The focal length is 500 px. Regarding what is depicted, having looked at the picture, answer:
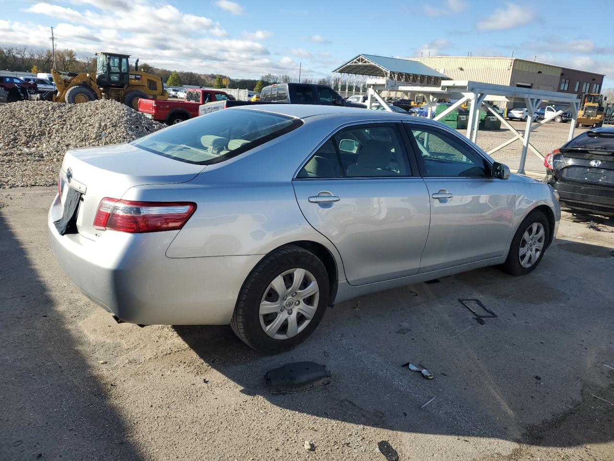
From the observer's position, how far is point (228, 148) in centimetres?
335

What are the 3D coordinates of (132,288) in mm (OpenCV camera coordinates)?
(-970, 323, 2746)

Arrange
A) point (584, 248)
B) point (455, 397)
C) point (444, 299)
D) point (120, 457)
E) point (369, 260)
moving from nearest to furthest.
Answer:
point (120, 457), point (455, 397), point (369, 260), point (444, 299), point (584, 248)

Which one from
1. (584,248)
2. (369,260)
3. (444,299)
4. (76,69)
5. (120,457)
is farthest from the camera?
(76,69)

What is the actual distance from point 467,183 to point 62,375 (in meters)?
3.44

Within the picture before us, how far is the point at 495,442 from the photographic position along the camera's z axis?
2713mm

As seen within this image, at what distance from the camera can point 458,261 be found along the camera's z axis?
4434 mm

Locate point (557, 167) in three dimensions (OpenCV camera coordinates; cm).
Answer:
(393, -98, 777)

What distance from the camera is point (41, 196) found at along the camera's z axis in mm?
7816

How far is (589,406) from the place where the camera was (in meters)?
3.10

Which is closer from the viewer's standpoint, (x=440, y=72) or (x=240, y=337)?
(x=240, y=337)

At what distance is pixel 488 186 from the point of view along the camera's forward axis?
14.8ft

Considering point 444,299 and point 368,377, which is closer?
point 368,377

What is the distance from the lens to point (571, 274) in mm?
5492

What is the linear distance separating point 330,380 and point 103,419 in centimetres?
135

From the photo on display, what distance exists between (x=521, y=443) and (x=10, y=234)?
5564mm

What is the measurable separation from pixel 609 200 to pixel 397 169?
481 cm

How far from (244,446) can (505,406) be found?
1.61m

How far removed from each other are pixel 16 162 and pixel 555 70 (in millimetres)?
79223

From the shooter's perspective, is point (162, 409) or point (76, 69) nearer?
point (162, 409)

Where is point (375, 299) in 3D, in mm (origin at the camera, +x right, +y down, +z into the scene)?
(626, 630, 4504)

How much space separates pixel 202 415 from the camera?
2.78 metres

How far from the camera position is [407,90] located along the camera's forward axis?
11539 mm
